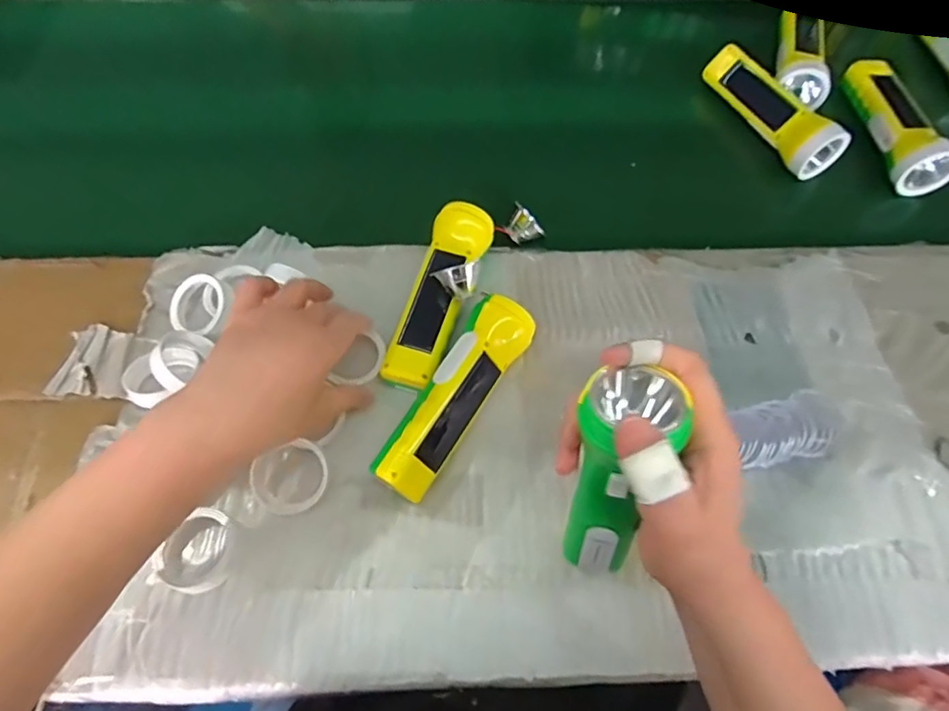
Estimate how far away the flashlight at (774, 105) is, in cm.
56.4
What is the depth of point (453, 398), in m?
0.385
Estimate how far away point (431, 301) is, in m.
0.429
